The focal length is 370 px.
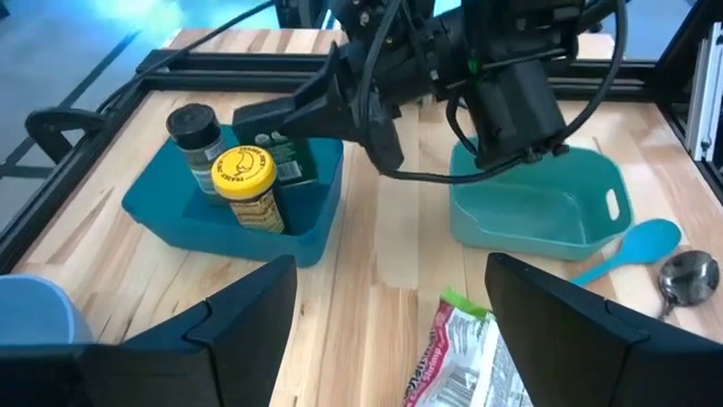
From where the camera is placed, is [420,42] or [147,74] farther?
[147,74]

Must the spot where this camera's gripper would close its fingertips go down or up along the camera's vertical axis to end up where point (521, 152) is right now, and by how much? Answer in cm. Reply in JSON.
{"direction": "up", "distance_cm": 5.6}

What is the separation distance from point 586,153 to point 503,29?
18.9cm

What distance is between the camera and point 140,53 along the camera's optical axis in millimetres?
2312

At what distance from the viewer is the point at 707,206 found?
38.2 centimetres

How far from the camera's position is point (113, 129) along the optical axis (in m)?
0.485

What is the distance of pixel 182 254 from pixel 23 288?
0.395ft

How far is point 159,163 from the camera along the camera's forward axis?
361 mm

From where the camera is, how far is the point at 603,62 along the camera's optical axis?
0.517m

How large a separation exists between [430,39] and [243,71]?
39.1 centimetres

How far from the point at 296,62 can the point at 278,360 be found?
536mm

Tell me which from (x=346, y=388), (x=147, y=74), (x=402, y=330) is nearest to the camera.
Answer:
(x=346, y=388)

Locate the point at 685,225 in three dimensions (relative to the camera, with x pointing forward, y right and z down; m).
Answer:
(0.368, 0.327, 0.019)

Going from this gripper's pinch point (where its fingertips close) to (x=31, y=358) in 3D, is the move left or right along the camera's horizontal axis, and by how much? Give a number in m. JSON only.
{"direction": "left", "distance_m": 0.042}

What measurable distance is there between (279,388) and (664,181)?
0.454 meters

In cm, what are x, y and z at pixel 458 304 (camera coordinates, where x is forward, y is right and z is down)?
(30.0, 7.7, 8.0)

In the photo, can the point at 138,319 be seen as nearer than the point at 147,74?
Yes

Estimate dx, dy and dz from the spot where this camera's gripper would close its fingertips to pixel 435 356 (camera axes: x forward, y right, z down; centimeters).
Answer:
(17.1, 4.5, 9.6)

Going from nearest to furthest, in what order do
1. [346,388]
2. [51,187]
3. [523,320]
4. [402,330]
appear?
[523,320]
[346,388]
[402,330]
[51,187]

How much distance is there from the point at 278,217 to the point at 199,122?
11.2cm

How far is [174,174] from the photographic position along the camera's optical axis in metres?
0.381

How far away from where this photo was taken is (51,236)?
38.8 centimetres

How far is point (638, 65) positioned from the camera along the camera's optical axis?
0.503 m

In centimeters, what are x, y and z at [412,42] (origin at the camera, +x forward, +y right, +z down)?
(25.4, 3.4, -11.5)

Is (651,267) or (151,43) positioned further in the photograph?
(151,43)

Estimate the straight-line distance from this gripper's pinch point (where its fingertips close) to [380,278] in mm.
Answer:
240

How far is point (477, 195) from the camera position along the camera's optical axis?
0.397 meters
